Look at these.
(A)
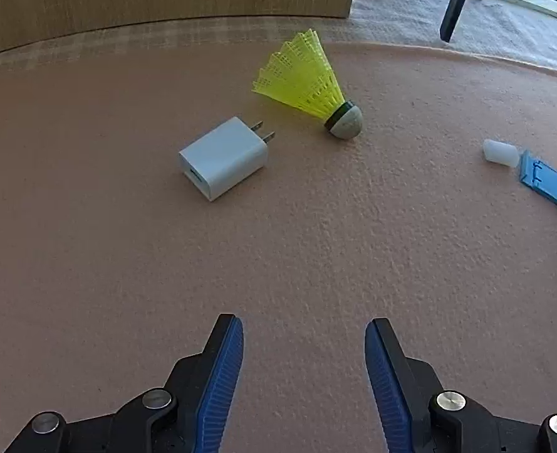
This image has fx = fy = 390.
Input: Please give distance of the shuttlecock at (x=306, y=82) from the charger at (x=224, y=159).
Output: 8.0 cm.
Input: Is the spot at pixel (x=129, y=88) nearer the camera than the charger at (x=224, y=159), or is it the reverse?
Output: The charger at (x=224, y=159).
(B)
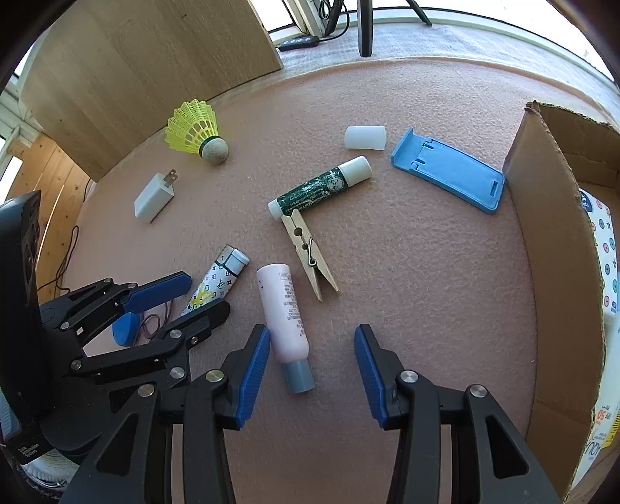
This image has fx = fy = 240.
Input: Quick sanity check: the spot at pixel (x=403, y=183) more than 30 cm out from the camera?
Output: No.
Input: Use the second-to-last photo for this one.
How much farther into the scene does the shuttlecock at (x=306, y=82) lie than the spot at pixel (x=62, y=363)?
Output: 6.5 cm.
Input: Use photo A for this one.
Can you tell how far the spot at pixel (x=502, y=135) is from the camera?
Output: 30.1 cm.
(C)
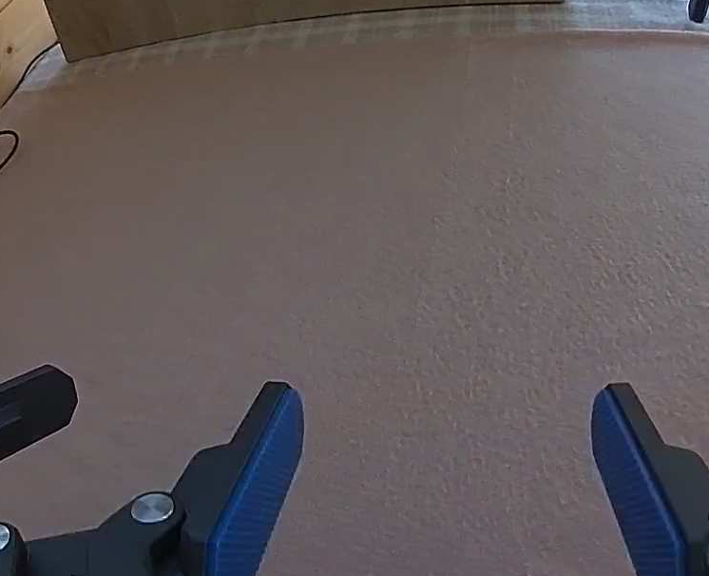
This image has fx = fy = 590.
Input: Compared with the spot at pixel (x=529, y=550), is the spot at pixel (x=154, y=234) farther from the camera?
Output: Yes.
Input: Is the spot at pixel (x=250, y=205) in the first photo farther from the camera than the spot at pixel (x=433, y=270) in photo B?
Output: Yes.
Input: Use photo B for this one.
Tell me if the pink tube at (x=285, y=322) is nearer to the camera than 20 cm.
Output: Yes.
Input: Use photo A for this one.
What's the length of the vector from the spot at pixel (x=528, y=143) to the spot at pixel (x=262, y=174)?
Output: 25.3 cm.
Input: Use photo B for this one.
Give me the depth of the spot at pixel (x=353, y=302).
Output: 13.1 cm.
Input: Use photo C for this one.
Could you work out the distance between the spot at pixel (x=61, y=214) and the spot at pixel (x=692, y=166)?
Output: 46.2 cm.
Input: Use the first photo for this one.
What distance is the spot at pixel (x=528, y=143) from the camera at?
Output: 30.2 cm.
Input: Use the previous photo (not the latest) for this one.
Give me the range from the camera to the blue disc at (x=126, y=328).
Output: 17.7 cm.
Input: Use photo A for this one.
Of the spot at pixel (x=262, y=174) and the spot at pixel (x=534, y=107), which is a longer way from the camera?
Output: The spot at pixel (x=534, y=107).
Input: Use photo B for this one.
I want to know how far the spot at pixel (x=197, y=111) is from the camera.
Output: 18.4 cm.
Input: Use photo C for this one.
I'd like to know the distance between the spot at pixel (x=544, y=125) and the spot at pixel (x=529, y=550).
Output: 25.6 cm.
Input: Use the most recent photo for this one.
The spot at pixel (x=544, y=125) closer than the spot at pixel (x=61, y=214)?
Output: Yes.
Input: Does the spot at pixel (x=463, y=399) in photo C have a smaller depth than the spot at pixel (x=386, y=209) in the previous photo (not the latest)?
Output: No.
